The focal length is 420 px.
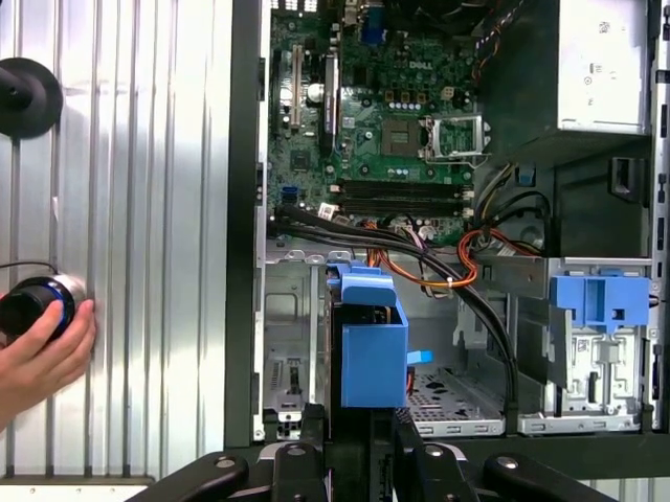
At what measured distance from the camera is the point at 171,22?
450 mm

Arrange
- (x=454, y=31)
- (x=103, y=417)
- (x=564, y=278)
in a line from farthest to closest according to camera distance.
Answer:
(x=103, y=417), (x=454, y=31), (x=564, y=278)

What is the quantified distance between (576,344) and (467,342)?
0.385ft

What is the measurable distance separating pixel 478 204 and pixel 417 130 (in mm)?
109

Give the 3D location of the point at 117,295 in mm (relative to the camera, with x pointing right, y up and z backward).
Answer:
(-237, -43, -448)

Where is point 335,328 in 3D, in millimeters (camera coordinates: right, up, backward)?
(0, -23, -129)

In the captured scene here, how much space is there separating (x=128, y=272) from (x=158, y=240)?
0.05 meters

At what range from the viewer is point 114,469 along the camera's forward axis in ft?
1.48

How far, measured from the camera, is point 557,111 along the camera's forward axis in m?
0.33

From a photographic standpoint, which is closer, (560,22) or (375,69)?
(560,22)

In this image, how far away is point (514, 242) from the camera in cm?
47.6

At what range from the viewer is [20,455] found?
0.44 meters

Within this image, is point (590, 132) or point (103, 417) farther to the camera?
point (103, 417)

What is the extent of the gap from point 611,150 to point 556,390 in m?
0.23

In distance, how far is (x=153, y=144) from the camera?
1.474 ft

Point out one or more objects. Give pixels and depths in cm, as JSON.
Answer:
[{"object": "disk", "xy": [373, 355], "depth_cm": 12.5}]

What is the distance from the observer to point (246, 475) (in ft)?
0.33

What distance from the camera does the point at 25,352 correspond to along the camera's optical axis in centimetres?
38.3
